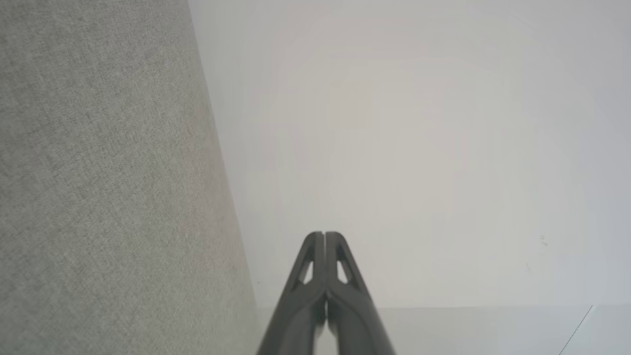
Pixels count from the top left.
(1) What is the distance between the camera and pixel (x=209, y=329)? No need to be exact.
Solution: around 338 mm
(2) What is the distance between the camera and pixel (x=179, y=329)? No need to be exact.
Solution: around 272 mm
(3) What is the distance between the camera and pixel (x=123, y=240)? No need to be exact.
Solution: around 205 mm
